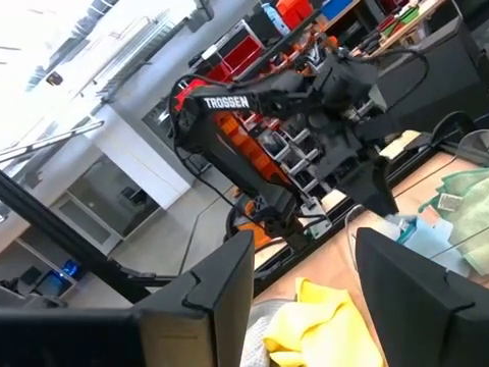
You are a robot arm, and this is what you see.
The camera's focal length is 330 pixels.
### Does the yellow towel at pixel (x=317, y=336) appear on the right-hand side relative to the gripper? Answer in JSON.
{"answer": true}

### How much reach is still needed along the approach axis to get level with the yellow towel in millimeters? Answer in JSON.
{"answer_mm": 288}

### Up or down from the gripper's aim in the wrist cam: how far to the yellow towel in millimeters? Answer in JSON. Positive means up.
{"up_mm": -333}

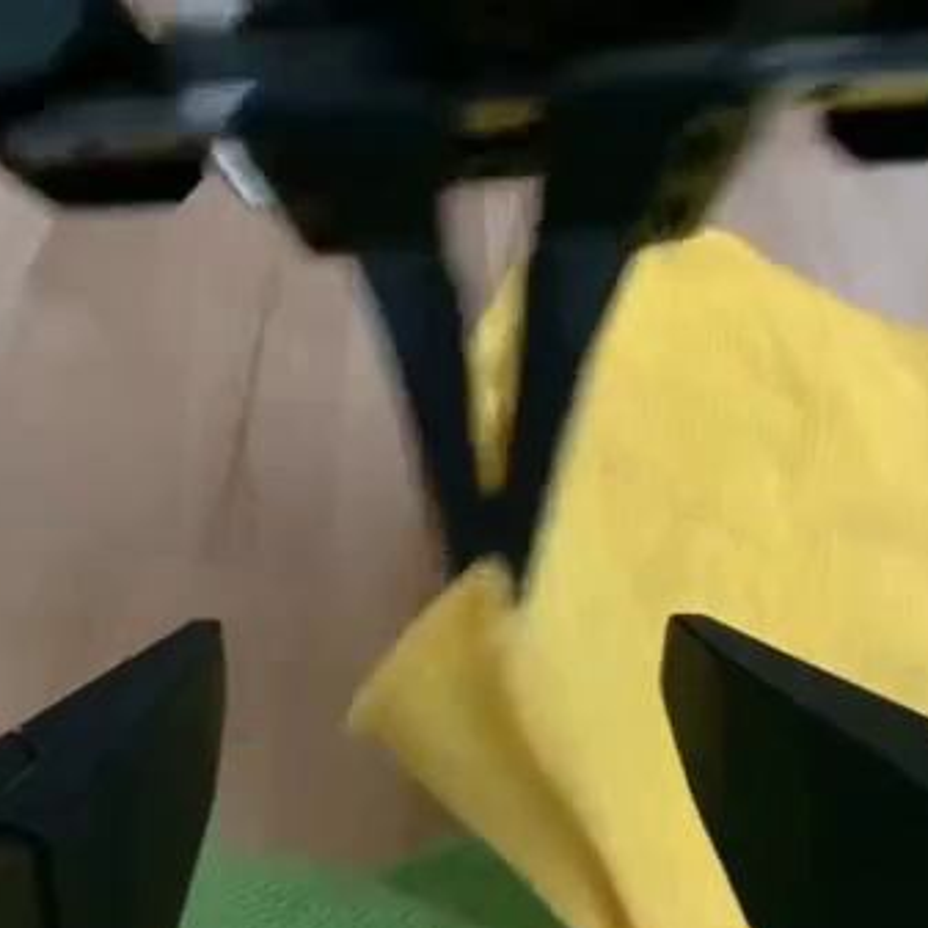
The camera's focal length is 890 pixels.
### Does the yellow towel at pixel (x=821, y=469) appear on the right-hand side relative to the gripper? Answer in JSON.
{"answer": true}

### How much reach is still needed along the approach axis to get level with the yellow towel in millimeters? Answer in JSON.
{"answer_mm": 169}

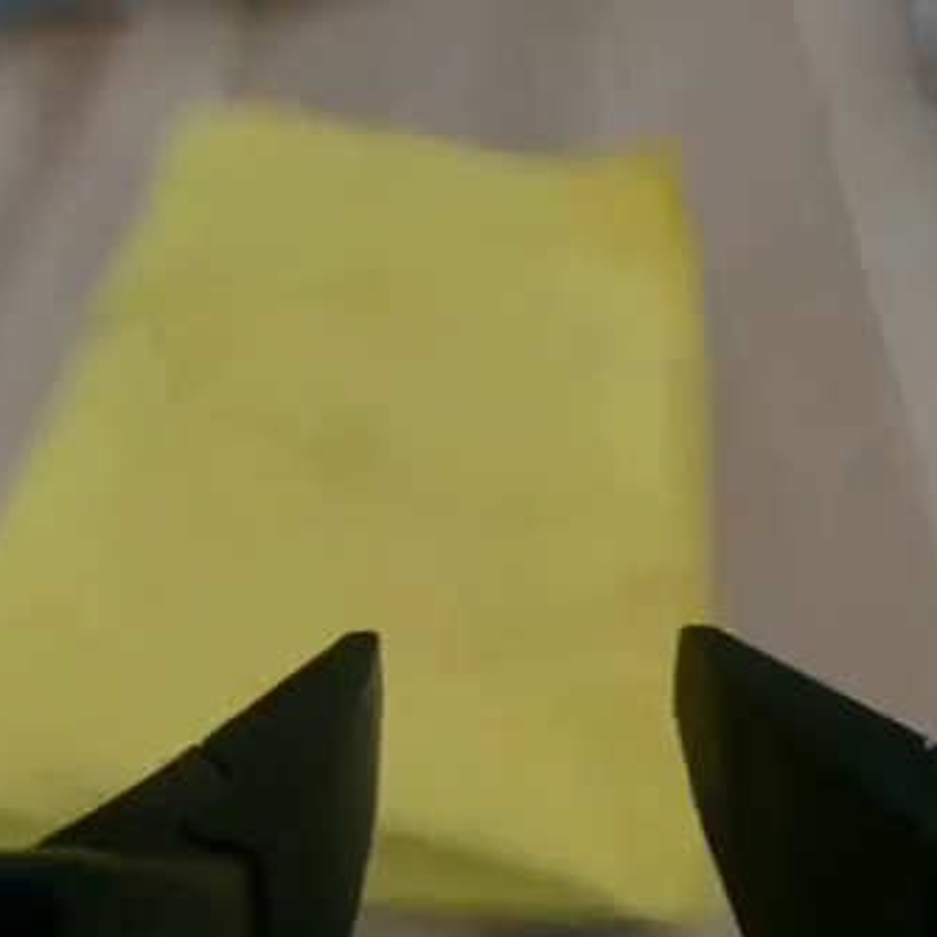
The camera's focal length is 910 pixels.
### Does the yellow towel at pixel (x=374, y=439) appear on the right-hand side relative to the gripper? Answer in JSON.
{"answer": false}

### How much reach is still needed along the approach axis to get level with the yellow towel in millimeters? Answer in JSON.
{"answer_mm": 96}

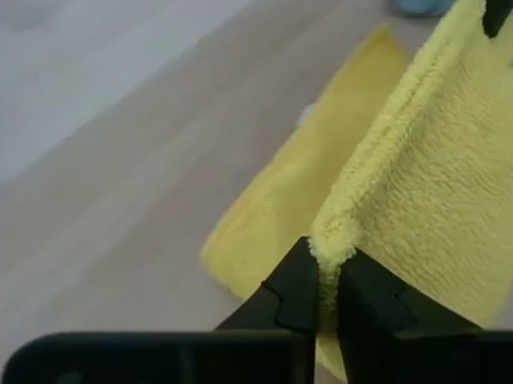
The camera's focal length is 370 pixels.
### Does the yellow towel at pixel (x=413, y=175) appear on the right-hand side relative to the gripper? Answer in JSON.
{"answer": true}

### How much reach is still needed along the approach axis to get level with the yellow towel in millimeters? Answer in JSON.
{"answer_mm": 12}

